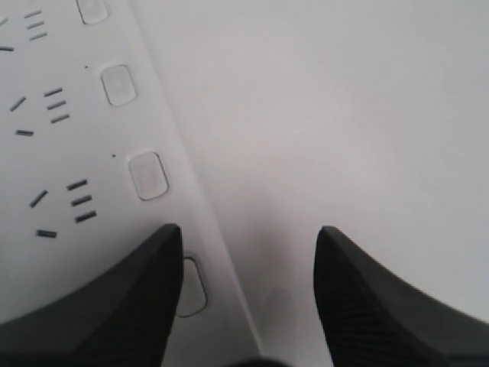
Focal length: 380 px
In the gripper's camera frame, the direction toward the end switch is down.
From the hand's current position, the end switch is to the left.
